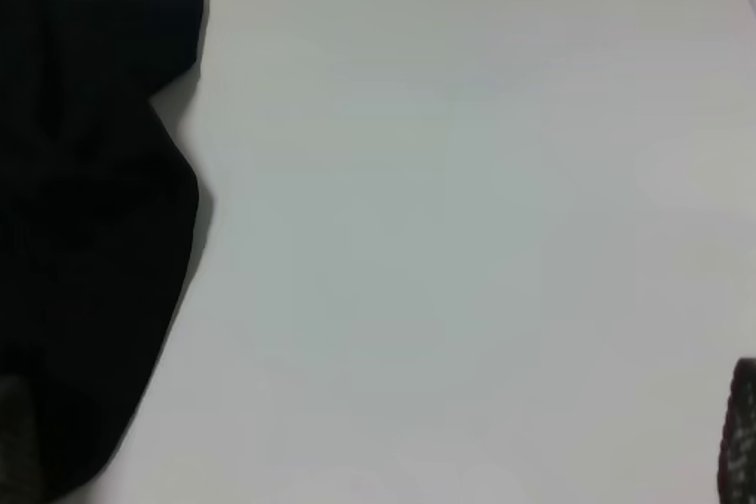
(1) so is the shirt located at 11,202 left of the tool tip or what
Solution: yep
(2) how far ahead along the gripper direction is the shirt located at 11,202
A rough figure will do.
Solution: approx. 30 centimetres
